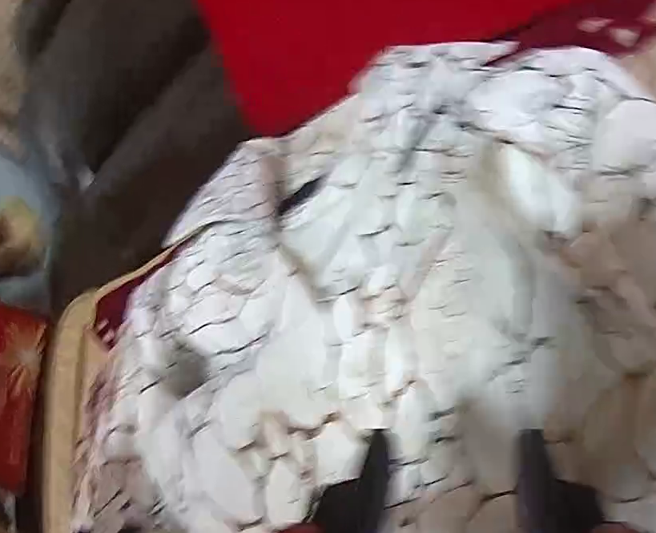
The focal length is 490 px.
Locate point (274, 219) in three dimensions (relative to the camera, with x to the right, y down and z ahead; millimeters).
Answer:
(-37, -32, 339)

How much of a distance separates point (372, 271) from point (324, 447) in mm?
81

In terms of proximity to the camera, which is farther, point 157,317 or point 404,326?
point 157,317

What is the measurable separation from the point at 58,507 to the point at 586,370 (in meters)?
0.758

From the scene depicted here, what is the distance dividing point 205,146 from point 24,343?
1.541 feet

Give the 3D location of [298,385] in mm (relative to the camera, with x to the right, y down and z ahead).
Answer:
(-14, 51, 212)

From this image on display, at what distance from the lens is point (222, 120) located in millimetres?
514

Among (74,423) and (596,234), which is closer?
(596,234)

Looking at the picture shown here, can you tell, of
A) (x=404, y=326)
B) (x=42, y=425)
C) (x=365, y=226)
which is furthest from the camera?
(x=42, y=425)

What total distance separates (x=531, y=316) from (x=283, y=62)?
35.9 centimetres

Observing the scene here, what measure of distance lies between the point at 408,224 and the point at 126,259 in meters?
0.653

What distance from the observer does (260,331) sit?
0.292 metres

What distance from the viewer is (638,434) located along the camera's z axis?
103mm

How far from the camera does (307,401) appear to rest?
20.7cm

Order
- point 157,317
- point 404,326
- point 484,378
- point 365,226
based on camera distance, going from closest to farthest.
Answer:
1. point 484,378
2. point 404,326
3. point 365,226
4. point 157,317

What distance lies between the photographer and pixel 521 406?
0.134 metres

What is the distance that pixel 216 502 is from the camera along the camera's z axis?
0.701 feet

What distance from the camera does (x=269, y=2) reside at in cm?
40.0

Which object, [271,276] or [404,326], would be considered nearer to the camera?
[404,326]

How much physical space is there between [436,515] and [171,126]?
524 millimetres

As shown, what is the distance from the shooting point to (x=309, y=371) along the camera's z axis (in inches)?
8.30

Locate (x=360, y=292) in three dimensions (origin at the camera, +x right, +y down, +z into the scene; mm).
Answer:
(15, 11, 221)

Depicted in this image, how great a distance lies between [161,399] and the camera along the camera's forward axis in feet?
1.058
